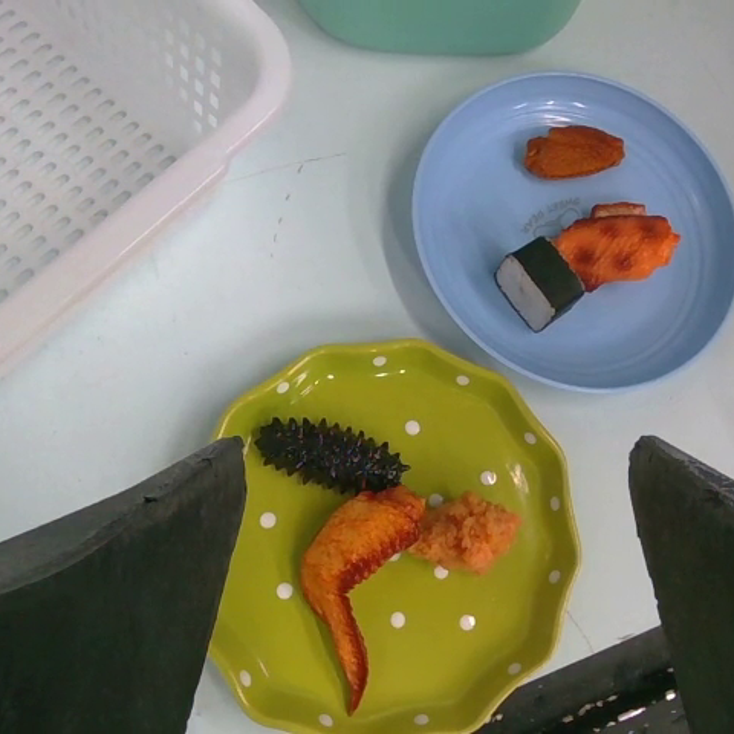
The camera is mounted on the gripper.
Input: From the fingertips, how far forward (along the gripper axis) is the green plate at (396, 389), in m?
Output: 0.135 m in the pointing direction.
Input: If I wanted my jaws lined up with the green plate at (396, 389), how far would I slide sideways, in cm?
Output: Close to 2.3 cm left.
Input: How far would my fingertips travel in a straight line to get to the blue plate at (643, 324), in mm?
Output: It measures 273 mm.
